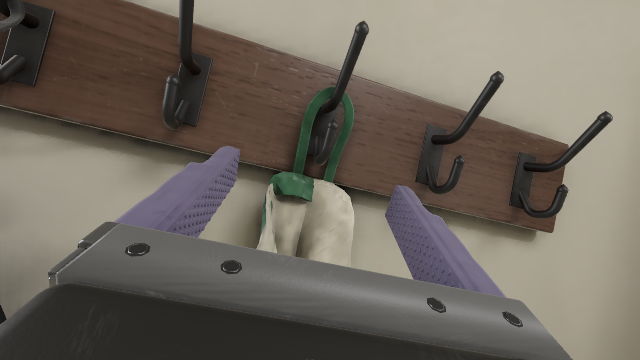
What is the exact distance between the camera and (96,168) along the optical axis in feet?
0.759

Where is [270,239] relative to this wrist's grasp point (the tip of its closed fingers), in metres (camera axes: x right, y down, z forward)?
(-0.032, 0.039, 0.016)

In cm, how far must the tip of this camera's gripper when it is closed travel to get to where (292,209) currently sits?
5.0

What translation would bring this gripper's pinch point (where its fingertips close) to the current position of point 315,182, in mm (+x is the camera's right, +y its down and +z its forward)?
(-1, -1, 53)

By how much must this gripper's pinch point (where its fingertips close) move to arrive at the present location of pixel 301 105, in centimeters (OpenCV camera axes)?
(-1.3, -6.7, 6.2)

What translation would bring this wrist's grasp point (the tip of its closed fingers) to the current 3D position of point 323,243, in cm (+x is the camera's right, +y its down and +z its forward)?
(0.5, 4.4, 2.4)

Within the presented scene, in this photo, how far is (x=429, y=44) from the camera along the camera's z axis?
298 mm

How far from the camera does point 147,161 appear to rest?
9.43 inches

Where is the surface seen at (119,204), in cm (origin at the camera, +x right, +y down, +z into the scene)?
(-16.4, 2.0, 23.5)

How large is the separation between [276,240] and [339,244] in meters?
0.048

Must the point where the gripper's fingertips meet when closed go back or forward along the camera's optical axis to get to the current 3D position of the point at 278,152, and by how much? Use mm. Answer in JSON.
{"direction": "forward", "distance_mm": 58}

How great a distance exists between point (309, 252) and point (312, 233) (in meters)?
0.016

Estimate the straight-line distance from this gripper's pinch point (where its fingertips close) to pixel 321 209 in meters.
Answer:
0.047

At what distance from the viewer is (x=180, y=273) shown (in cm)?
6.1

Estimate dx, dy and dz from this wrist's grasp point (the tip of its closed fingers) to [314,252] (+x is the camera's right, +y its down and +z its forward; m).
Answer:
(-0.001, 0.050, 0.021)

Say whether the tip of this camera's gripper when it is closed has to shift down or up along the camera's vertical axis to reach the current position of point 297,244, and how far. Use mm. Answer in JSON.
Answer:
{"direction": "down", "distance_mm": 49}

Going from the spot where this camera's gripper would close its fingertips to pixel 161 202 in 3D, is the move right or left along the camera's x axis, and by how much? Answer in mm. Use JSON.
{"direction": "left", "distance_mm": 53}

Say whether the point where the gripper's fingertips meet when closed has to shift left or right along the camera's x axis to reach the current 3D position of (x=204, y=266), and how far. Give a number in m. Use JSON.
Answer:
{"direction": "left", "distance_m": 0.023}

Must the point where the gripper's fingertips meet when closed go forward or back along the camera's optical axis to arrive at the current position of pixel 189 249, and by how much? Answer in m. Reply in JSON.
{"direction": "back", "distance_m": 0.118}
